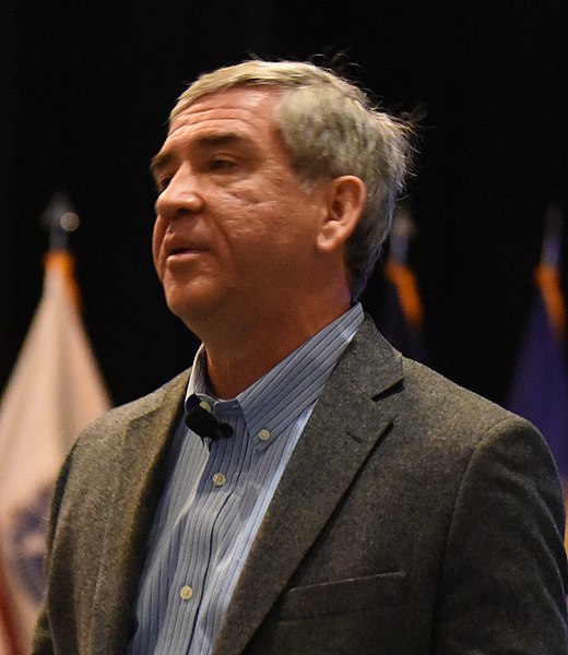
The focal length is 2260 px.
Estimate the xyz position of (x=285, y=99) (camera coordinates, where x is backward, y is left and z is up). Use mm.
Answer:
(-3668, -3, 370)

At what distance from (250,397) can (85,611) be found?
41 centimetres

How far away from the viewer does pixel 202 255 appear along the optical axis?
136 inches

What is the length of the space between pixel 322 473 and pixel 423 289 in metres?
5.55

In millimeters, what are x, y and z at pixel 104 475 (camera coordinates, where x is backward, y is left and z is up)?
(-3682, 293, -241)

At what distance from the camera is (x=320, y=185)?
3656 millimetres

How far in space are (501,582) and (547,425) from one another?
14.8ft

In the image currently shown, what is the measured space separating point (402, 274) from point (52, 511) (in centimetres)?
395

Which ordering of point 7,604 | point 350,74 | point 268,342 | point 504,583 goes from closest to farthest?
point 504,583 → point 268,342 → point 7,604 → point 350,74

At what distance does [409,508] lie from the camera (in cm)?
309

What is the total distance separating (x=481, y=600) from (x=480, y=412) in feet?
1.13

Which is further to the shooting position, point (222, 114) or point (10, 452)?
point (10, 452)

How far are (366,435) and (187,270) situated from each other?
42 centimetres

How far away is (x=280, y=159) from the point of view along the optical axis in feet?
11.7

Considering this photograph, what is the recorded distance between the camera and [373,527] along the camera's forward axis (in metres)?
3.07

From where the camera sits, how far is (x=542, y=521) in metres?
3.09

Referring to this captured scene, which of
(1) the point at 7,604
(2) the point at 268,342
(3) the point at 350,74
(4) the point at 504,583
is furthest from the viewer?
(3) the point at 350,74

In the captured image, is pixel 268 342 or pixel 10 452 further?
pixel 10 452

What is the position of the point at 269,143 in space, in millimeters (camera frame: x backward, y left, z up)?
(-3588, 23, 292)

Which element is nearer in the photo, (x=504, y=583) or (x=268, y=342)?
(x=504, y=583)

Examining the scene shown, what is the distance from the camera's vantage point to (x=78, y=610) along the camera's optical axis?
3498 mm

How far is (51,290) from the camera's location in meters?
7.23

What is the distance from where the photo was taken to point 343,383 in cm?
338
